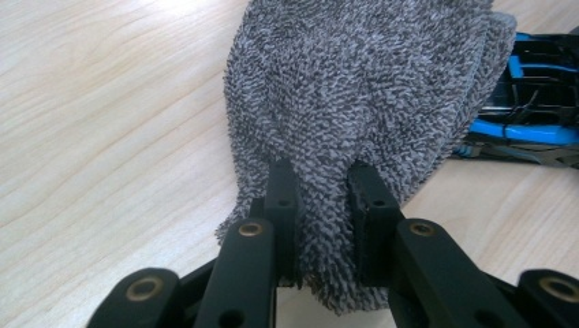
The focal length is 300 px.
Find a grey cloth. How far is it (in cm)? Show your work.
Pixel: (361, 77)
Endpoints: (228, 66), (435, 168)
Size in the image = sqrt((435 - 228)^2 + (168 - 66)^2) = 231 px
True size ≈ 9.1 cm
Distance = focal length * true size / size in the image = 300 * 9.1 / 231 = 11.8 cm
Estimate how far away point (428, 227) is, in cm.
7.1
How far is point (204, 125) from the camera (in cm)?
14.3
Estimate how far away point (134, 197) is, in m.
0.129
